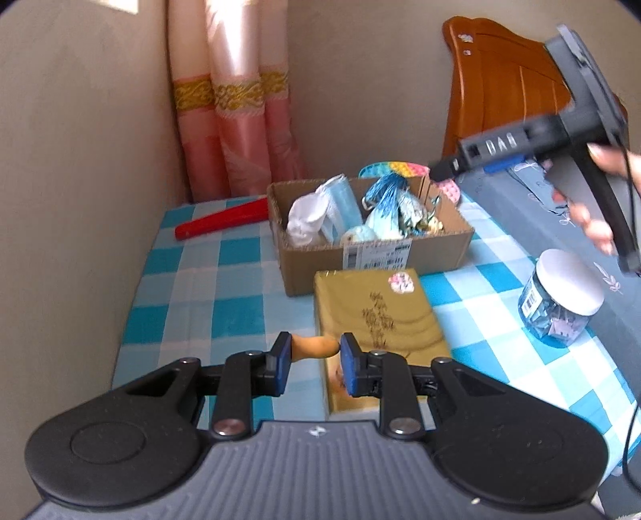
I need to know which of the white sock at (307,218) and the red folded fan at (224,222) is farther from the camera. red folded fan
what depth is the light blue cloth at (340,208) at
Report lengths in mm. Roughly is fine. 356
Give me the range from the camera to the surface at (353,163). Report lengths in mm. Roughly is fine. 1198
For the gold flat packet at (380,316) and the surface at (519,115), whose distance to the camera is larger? surface at (519,115)
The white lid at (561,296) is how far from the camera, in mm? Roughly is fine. 231
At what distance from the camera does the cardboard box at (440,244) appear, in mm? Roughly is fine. 317
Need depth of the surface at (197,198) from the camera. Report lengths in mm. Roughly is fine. 619
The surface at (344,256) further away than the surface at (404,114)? nope
